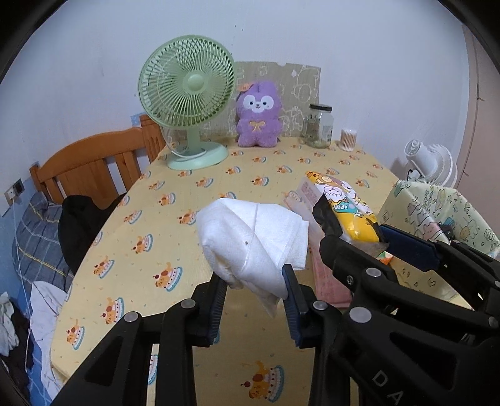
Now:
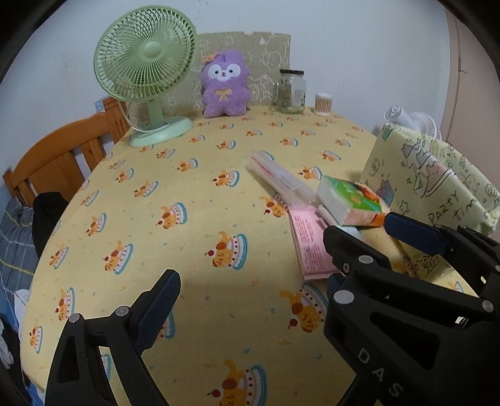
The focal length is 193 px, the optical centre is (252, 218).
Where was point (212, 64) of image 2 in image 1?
[246, 94]
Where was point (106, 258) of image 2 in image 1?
[156, 276]
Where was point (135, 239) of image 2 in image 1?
[184, 263]
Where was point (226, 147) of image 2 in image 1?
[260, 183]
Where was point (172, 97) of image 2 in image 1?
[208, 122]
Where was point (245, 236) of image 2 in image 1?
hidden
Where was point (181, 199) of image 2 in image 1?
hidden
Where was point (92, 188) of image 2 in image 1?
[134, 207]
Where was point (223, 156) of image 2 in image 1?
[258, 193]
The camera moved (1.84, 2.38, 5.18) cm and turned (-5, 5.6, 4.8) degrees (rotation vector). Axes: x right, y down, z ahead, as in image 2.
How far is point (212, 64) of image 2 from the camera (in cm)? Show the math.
Match in image 1: (246, 94)
Lens distortion: too large to triangulate
Depth by eye ≈ 41.7 cm
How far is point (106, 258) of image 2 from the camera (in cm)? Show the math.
Match in image 1: (156, 276)
Lens distortion: too large to triangulate
Depth by eye ≈ 16.0 cm
